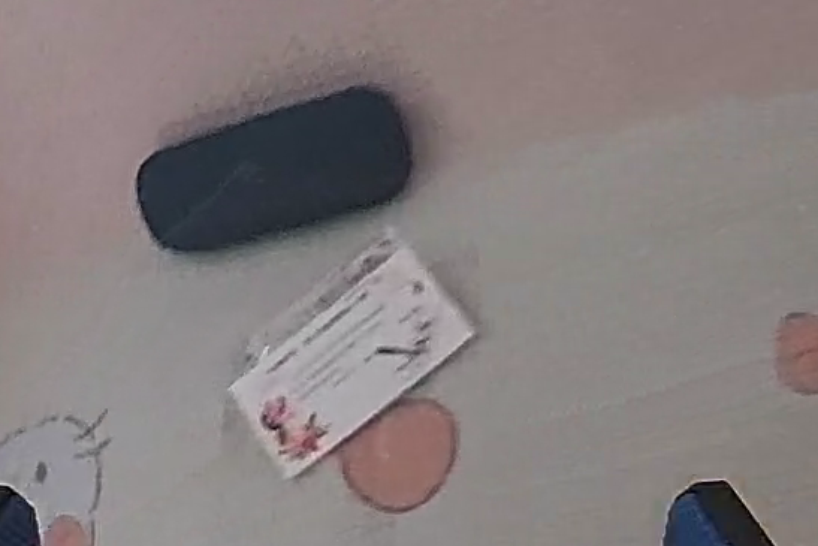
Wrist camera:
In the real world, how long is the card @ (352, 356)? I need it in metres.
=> 0.114 m.
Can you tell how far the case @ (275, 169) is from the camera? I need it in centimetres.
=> 47.0 cm.
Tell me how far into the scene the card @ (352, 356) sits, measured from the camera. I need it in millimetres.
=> 428 mm.
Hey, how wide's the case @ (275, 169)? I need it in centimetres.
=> 6.7 cm.
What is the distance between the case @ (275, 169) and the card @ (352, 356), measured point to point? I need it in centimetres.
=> 10.7 cm.
